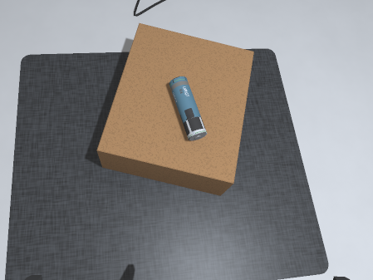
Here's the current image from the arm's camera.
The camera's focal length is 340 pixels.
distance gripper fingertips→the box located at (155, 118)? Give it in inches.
10.3
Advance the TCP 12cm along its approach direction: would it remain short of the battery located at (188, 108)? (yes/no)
yes
